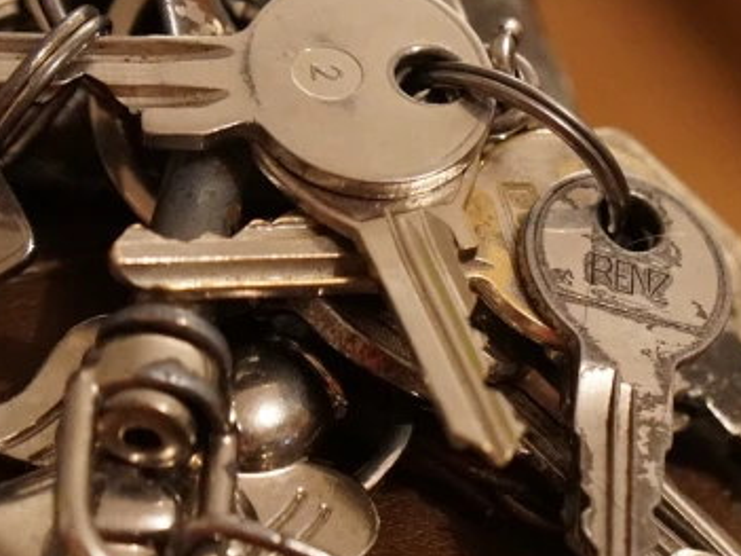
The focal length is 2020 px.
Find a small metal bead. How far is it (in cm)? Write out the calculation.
Location: (277, 406)
Endpoints: (273, 343), (281, 466)
Apparent size = √((281 - 273)² + (466 - 343)²) = 123 px
Physical size ≈ 1.0 cm
Depth = focal length · physical size / apparent size = 2020 · 1.0 / 123 = 16.4 cm
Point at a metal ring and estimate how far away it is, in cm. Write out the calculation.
Location: (541, 115)
Endpoints: (421, 56), (630, 187)
Apparent size = √((630 - 421)² + (187 - 56)²) = 247 px
Physical size ≈ 2.1 cm
Depth = focal length · physical size / apparent size = 2020 · 2.1 / 247 = 17.2 cm
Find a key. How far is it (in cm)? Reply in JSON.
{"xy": [305, 140], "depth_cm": 16.7}
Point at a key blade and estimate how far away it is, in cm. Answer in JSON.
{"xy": [5, 51], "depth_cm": 16.8}
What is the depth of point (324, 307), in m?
0.166
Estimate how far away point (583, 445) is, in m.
0.164
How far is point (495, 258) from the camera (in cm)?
17.1
